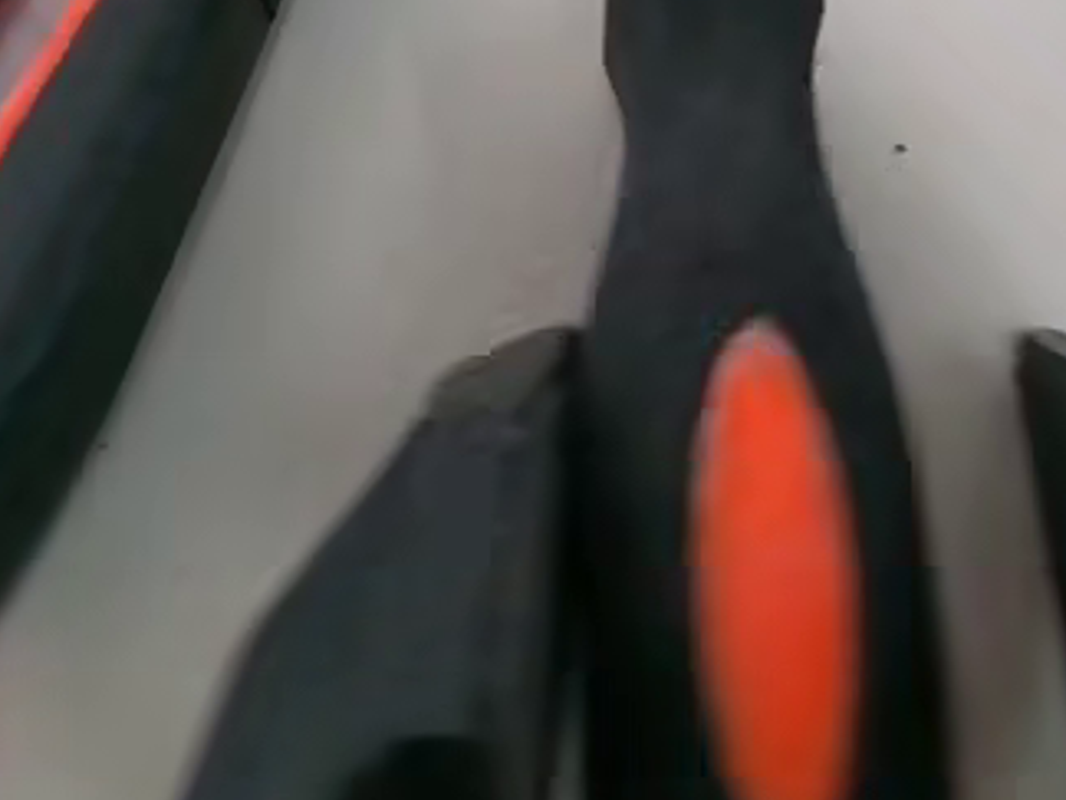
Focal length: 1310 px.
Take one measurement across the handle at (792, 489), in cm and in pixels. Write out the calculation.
Real size ≈ 2.1 cm
Edge pixels: (585, 494), (914, 487)
Apparent size = √((914 − 585)² + (494 − 487)²) = 329 px
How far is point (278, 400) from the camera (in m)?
0.097
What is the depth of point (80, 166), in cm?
9.1
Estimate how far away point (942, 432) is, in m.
0.096
